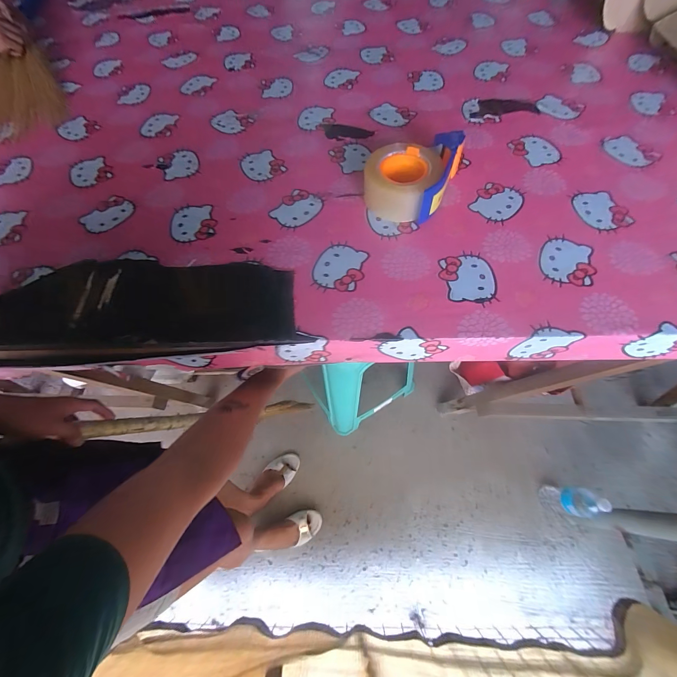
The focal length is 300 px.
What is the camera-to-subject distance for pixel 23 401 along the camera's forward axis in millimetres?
408

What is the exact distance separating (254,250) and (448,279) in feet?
0.954

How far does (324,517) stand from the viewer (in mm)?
1086

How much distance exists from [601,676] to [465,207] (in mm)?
1112

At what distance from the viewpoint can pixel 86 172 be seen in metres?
0.561

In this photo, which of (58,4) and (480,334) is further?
(58,4)

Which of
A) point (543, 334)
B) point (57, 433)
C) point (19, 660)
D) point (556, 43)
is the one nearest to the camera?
point (19, 660)

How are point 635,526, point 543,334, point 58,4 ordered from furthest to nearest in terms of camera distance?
point 58,4 → point 635,526 → point 543,334

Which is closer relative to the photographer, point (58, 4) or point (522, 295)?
point (522, 295)

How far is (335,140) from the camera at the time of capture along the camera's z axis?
56.6cm

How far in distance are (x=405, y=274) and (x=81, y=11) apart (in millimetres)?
1292

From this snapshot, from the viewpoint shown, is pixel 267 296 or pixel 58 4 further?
pixel 58 4

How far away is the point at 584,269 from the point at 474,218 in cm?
17.1

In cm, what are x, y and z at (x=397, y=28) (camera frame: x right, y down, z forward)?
(15.6, -81.6, 79.0)

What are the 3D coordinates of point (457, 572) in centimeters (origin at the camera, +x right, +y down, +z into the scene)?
(39.7, 77.9, 100.0)

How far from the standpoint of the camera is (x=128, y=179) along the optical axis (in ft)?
1.797

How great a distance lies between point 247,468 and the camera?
45.51 inches

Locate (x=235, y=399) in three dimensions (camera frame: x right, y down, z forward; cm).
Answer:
(-15.6, 9.1, 45.3)

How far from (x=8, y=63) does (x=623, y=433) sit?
87.83 inches

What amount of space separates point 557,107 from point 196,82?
0.774 meters

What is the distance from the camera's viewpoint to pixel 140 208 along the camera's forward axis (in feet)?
1.692

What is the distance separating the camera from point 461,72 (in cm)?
67.1

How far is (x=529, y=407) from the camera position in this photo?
3.298ft
